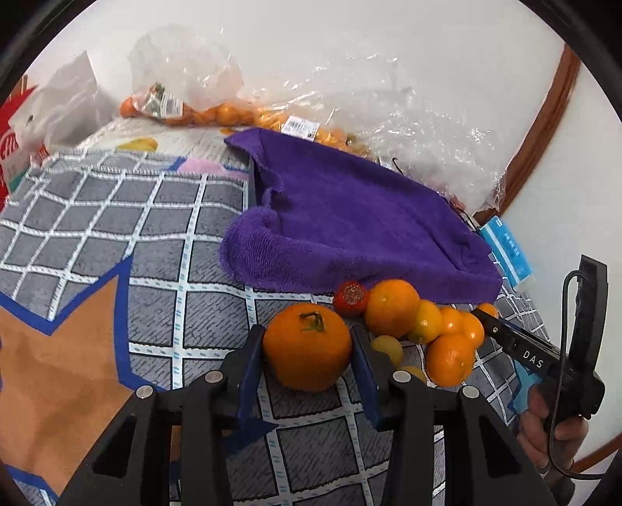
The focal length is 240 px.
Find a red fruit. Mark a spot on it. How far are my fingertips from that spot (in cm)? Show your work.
Where the fingertips would meet: at (306, 333), depth: about 13.1 cm
Red fruit: at (350, 297), depth: about 15.0 cm
Ahead = object depth - fingertip depth = 15.0 - 13.1 = 1.9 cm
Right of the fingertips: about 2.8 cm
Down from the fingertips: about -1.8 cm
Straight-line distance = sqrt(ahead^2 + right^2 + down^2) = sqrt(1.9^2 + 2.8^2 + (-1.8)^2) = 3.8 cm
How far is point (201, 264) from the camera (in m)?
0.137
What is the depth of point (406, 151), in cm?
35.6
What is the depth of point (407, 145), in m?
0.352
